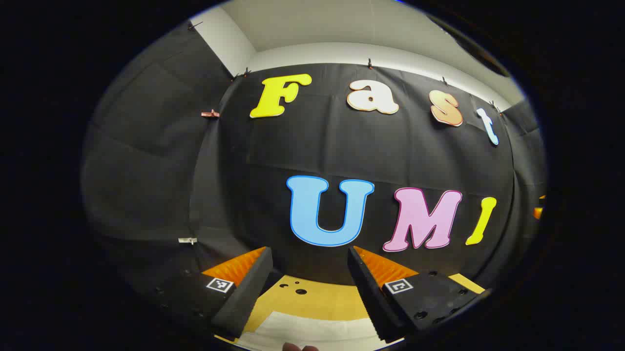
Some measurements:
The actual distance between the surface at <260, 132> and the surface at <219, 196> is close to 41.1 centimeters.
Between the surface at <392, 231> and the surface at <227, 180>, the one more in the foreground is the surface at <392, 231>.
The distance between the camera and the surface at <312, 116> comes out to 64.3 centimeters.
